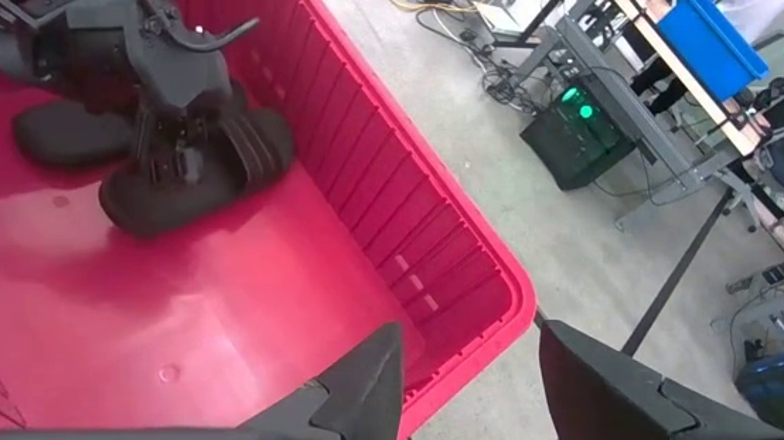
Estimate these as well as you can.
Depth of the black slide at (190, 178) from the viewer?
0.445m
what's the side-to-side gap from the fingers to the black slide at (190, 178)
Left 0.245m
